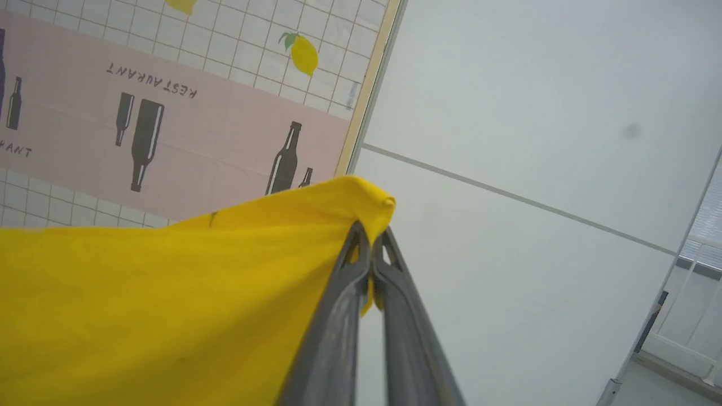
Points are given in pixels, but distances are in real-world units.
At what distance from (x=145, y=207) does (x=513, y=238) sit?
928 mm

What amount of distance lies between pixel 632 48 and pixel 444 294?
866 millimetres

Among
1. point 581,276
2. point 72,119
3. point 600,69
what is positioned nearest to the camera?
point 72,119

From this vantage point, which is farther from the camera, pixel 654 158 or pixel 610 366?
pixel 610 366

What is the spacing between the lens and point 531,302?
0.855 m

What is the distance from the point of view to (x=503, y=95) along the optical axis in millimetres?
722

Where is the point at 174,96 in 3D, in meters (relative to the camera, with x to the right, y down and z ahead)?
(-0.387, -0.218, 0.562)

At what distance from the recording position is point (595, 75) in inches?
29.07

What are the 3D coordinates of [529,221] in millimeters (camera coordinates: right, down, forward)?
(482, 56, 799)

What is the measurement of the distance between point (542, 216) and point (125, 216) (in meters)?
1.041

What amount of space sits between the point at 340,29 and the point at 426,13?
0.222m

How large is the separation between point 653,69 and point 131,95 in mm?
1325

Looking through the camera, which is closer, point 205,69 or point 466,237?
point 205,69

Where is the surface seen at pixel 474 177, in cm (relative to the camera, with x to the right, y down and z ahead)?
(30.4, -6.6, 75.5)

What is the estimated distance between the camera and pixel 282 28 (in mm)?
583

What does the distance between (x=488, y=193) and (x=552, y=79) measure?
0.343m

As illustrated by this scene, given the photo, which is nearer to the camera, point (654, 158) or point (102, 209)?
point (102, 209)

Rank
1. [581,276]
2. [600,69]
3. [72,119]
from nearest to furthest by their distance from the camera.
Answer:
[72,119]
[600,69]
[581,276]

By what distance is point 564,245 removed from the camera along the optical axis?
82.6 centimetres

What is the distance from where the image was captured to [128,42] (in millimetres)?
532

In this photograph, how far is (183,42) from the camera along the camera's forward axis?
0.550 meters

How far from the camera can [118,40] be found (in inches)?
20.78

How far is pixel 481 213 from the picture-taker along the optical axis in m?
0.781
